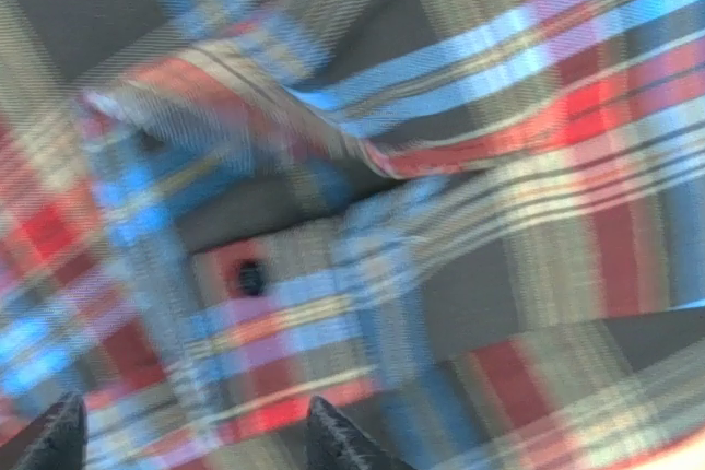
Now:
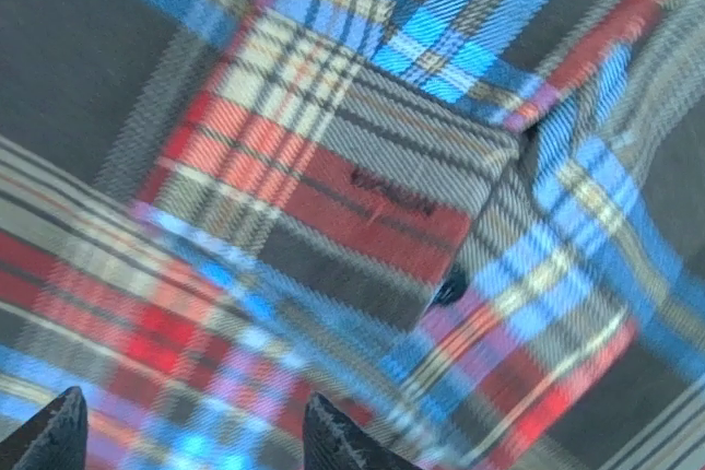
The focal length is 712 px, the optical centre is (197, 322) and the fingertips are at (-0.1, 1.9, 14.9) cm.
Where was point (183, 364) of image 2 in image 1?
[60, 255]
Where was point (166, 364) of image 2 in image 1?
[48, 249]
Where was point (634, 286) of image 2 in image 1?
[388, 353]
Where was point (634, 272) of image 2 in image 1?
[392, 343]
